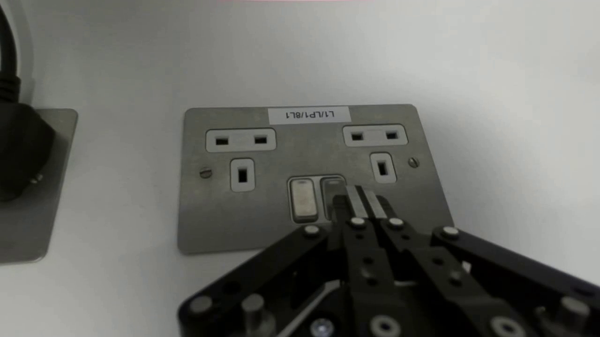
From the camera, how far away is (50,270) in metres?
0.15

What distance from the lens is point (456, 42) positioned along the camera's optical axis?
24.2 centimetres

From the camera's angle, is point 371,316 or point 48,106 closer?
point 371,316

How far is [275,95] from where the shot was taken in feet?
0.67

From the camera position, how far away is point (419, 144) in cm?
19.9

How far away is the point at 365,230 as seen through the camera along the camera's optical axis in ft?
0.39

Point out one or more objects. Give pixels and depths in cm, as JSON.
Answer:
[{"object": "pale strip", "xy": [355, 202], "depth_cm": 14.3}]

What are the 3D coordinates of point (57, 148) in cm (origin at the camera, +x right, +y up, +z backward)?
(-12.9, 1.1, -17.5)

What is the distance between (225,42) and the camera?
0.718ft

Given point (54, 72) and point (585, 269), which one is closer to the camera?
point (585, 269)

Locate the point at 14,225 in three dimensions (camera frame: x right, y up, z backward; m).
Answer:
(-0.135, -0.028, -0.155)

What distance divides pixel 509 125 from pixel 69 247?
26.5cm

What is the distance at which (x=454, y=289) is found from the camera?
0.277 ft

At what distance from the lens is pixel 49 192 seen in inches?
6.43

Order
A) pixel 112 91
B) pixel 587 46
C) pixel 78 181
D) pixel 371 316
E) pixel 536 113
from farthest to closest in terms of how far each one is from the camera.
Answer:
pixel 587 46 → pixel 536 113 → pixel 112 91 → pixel 78 181 → pixel 371 316

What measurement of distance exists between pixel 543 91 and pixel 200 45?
24.2cm

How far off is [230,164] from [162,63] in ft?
0.28

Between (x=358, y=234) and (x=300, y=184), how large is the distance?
0.222 ft
